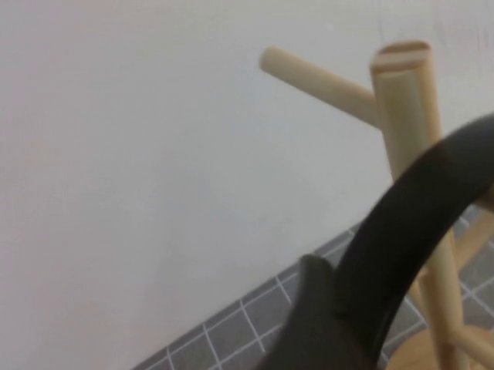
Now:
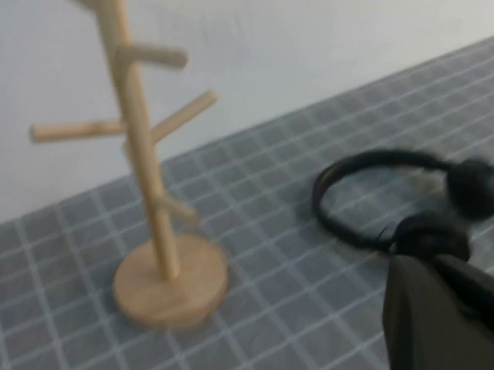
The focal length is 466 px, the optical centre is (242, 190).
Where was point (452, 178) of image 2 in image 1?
out of view
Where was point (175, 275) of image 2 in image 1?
out of view
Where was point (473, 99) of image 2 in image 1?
out of view
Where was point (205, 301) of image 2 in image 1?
out of view
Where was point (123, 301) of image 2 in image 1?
out of view
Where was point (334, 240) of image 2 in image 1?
out of view
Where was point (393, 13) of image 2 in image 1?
out of view
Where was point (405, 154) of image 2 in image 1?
out of view
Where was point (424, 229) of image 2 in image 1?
out of view
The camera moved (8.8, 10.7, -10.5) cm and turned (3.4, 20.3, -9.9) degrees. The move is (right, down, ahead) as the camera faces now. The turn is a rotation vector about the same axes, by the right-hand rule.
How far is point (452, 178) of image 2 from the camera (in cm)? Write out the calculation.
In image 1: out of view, so can't triangulate
Depth ≈ 51.9 cm
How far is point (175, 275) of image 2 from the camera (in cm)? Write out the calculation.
In image 1: out of view, so can't triangulate
Depth ≈ 46.0 cm
